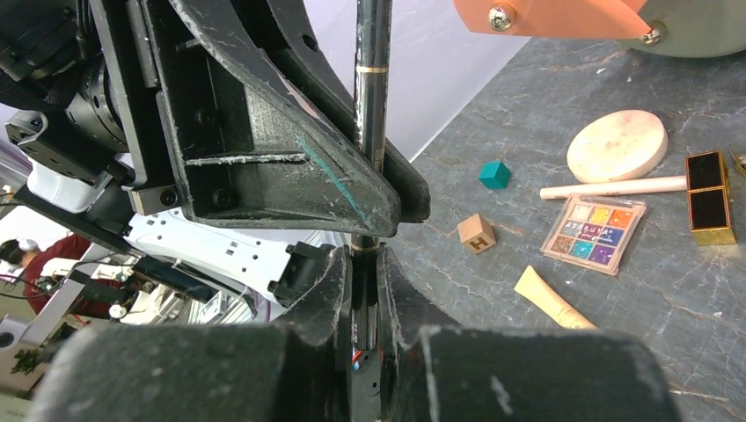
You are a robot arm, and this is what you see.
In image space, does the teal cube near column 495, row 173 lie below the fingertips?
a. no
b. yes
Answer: a
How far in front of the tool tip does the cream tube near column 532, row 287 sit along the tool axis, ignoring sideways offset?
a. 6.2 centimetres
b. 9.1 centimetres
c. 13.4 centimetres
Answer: b
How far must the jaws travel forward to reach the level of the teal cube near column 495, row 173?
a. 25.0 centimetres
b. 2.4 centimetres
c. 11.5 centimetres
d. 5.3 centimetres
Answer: a
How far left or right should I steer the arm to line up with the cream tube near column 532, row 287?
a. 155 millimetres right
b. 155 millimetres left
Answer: a
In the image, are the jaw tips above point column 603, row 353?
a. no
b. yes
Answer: b
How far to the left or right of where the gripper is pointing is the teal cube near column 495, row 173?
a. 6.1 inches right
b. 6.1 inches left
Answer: a
